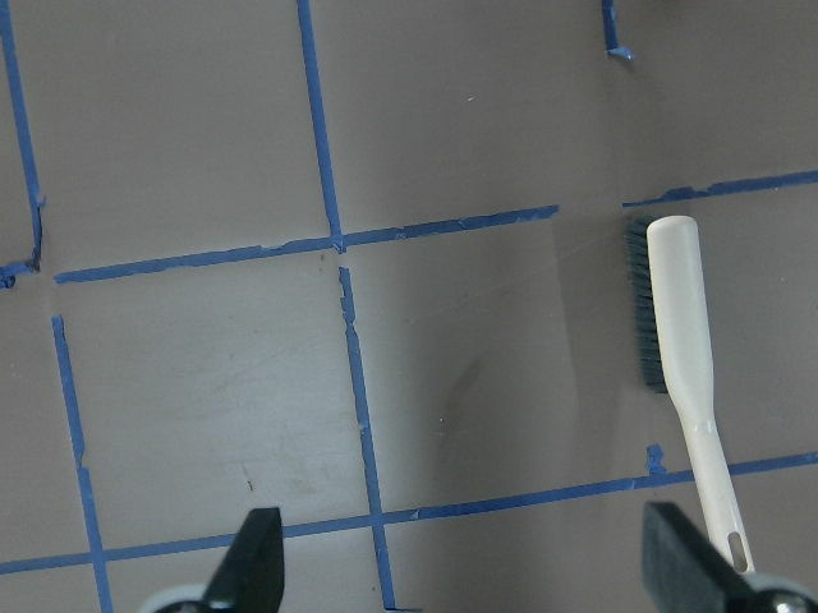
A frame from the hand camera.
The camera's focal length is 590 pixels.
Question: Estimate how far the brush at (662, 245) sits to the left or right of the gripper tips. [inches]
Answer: right: 6.8 inches

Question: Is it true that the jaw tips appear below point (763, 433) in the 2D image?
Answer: yes

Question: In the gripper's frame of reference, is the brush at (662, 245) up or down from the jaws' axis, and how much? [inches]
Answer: up: 2.8 inches

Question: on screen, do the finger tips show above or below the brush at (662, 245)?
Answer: below

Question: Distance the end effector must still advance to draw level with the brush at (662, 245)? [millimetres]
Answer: 293 millimetres

